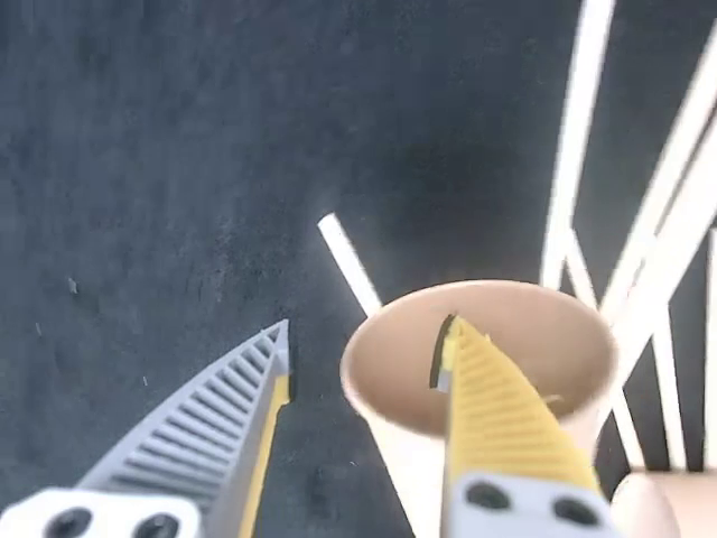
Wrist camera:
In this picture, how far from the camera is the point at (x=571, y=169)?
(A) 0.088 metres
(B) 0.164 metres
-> (B)
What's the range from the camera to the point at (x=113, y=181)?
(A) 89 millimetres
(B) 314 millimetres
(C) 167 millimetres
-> (C)
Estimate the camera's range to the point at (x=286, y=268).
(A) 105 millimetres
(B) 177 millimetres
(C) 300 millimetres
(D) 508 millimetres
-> (B)
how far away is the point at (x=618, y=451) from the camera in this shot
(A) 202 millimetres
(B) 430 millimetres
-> (A)
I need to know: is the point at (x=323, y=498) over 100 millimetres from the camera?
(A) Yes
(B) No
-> (A)
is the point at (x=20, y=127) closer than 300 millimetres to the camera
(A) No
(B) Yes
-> (B)
